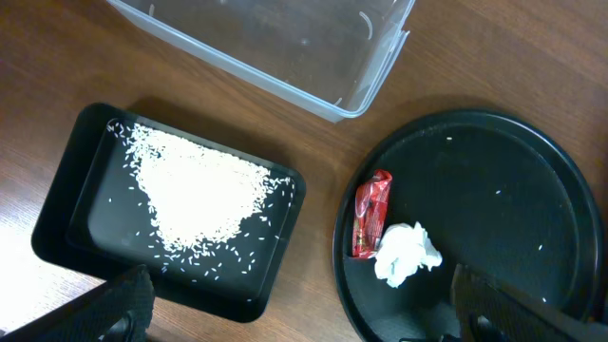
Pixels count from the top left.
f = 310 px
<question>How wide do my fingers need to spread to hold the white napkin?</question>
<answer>7.7 centimetres</answer>
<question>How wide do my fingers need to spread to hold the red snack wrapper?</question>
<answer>3.5 centimetres</answer>
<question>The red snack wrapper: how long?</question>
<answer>11.0 centimetres</answer>
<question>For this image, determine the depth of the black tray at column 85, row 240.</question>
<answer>37.2 centimetres</answer>
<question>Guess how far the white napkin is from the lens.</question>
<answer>37.2 centimetres</answer>
